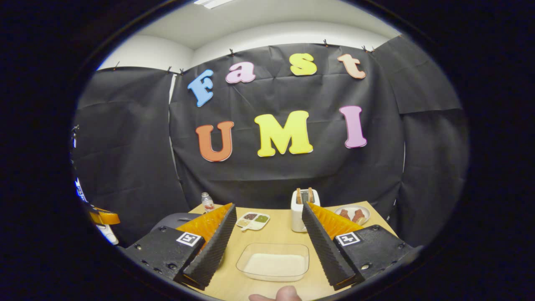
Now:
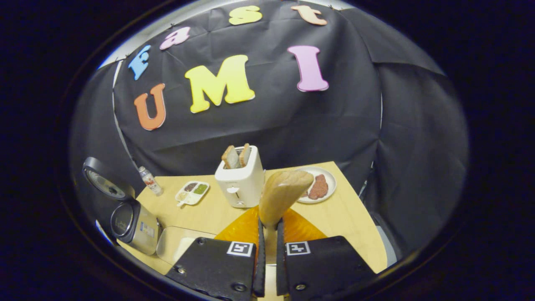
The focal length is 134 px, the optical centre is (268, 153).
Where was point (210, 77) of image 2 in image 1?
[277, 127]
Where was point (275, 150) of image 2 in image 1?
[323, 193]
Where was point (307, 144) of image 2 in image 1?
[347, 189]
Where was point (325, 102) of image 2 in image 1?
[363, 154]
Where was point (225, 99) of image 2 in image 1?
[289, 150]
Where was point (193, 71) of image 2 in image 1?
[262, 118]
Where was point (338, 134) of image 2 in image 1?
[371, 180]
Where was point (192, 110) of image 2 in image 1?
[259, 154]
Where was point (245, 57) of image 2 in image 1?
[306, 114]
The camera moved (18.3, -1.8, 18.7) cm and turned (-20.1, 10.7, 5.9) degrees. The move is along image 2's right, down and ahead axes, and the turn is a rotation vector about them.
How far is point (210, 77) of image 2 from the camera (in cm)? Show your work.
Same point in image 1: (277, 127)
Lens distortion: too large to triangulate
Depth by eye ≈ 55.3 cm
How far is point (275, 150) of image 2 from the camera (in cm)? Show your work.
Same point in image 1: (323, 193)
Lens distortion: too large to triangulate
Depth by eye ≈ 74.0 cm
